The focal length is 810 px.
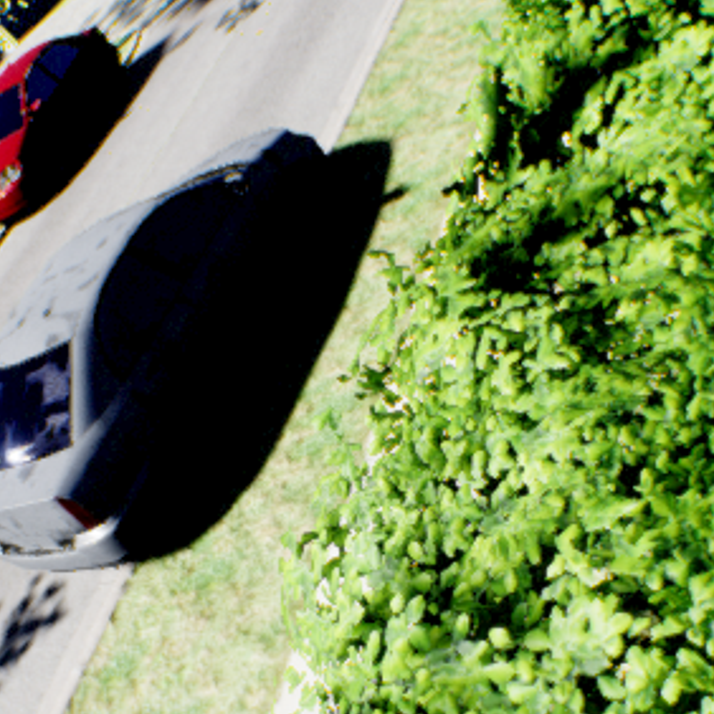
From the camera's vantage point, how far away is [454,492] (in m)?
2.50

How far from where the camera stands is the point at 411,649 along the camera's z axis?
1.93m

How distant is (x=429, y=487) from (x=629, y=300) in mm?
795

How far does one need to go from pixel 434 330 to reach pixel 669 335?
0.71 meters

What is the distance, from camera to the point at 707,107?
127 inches

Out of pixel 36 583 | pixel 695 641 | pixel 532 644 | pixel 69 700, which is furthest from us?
pixel 36 583

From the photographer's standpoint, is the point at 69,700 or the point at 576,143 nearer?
the point at 576,143

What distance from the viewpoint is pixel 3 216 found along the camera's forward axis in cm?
1569

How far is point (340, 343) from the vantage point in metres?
6.72

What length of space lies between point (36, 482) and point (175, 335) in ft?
5.04

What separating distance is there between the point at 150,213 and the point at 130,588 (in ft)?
9.83

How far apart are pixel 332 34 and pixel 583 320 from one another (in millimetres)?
10942

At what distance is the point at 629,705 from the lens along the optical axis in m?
1.68

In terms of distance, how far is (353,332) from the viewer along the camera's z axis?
22.0 feet

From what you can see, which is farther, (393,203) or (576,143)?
(393,203)

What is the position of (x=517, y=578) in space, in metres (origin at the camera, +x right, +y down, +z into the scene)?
(0.39, 0.54, 1.90)

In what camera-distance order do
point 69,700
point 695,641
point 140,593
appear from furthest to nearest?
point 140,593, point 69,700, point 695,641

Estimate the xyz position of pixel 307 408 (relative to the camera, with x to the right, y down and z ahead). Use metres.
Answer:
(-0.39, 0.45, 6.34)

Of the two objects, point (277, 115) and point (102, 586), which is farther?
point (277, 115)

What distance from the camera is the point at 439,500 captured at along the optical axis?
2.42m

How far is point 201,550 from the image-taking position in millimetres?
5841

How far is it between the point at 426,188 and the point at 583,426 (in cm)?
565

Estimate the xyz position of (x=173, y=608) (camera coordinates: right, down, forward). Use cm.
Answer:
(-132, 182, 555)
